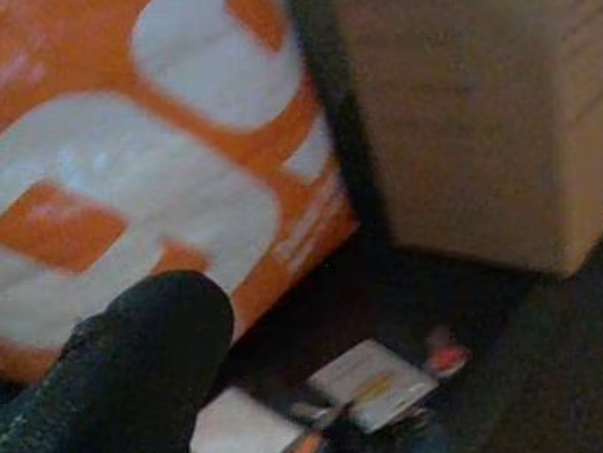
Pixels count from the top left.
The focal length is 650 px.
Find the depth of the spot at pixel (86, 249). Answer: Around 41.6 centimeters
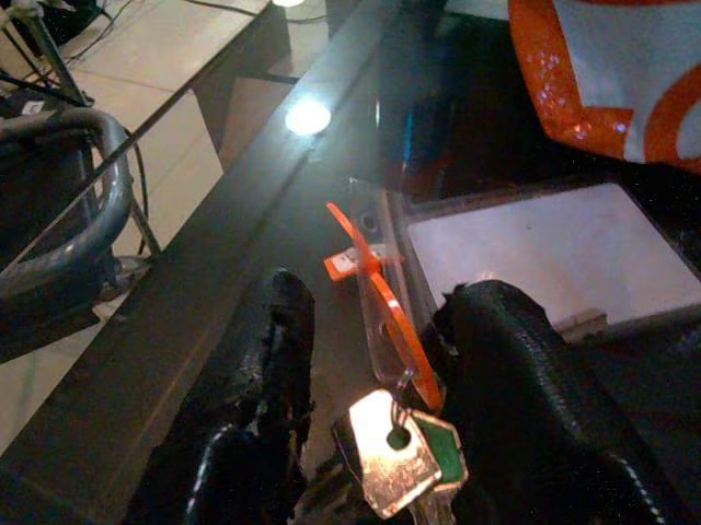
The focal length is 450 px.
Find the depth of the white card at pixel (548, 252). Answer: Around 15.6 centimeters
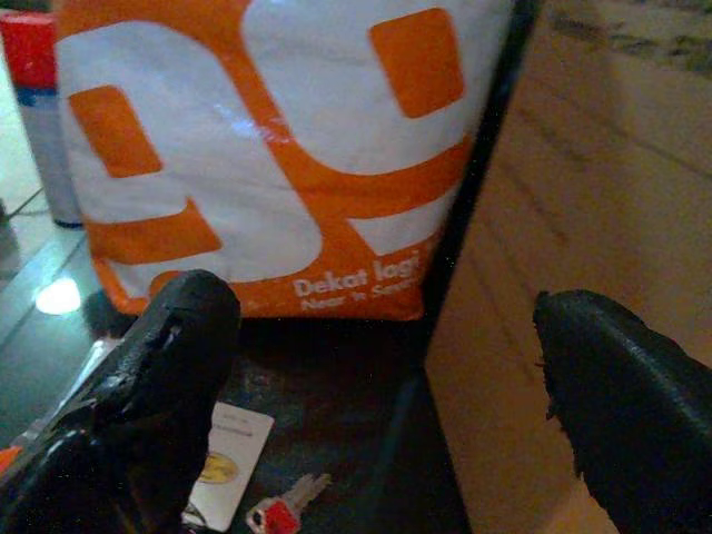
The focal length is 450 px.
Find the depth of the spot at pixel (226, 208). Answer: Around 31.3 centimeters
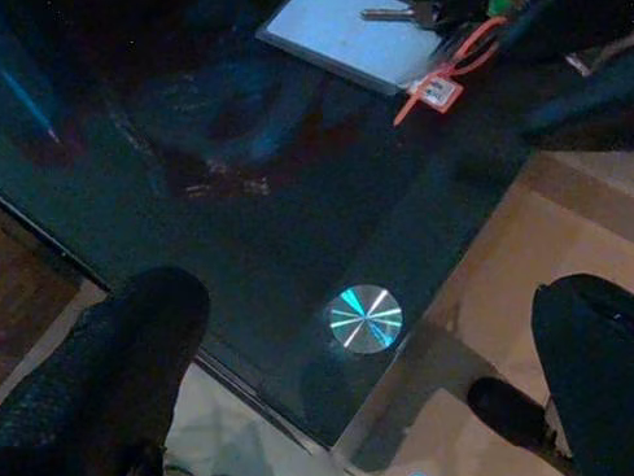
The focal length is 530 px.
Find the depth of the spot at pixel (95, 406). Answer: Around 6.2 centimeters
